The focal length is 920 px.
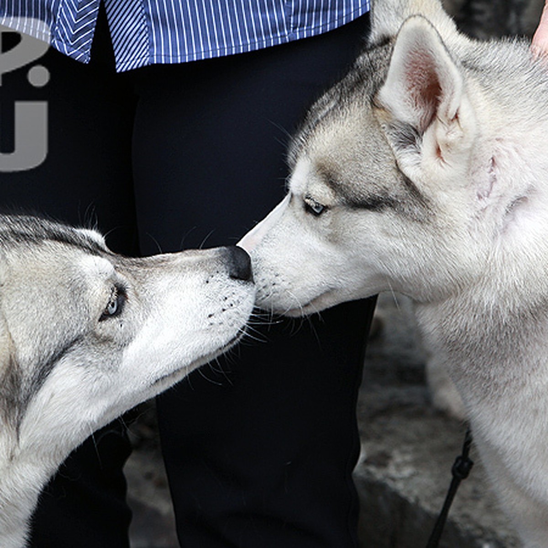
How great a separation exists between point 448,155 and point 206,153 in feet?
1.90

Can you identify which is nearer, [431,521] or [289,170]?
[289,170]

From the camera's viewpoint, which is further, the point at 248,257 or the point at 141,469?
the point at 141,469

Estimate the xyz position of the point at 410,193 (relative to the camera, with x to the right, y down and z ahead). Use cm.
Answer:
(32, -19, 214)

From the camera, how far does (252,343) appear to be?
2375mm

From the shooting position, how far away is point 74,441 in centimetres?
223

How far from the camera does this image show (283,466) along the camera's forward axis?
2.30 metres

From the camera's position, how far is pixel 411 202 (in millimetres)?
2145

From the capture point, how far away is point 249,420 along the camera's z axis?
229cm

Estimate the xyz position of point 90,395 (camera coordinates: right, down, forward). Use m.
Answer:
(-0.43, 0.29, 2.18)

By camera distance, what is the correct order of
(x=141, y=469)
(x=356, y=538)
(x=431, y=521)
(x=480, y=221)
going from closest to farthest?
(x=480, y=221), (x=356, y=538), (x=431, y=521), (x=141, y=469)

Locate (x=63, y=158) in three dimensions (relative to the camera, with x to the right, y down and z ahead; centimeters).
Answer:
(-55, -30, 243)

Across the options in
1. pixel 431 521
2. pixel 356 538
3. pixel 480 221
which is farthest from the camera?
pixel 431 521

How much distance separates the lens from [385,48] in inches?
95.2

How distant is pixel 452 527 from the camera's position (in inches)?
129

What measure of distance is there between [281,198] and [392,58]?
55 cm

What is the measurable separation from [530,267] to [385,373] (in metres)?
2.33

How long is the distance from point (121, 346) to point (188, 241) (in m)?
0.33

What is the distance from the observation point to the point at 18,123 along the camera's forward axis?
7.91 ft

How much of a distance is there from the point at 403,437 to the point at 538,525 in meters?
1.36

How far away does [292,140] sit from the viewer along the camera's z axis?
233cm

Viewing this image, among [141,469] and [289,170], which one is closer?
[289,170]

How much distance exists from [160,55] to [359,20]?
590 millimetres
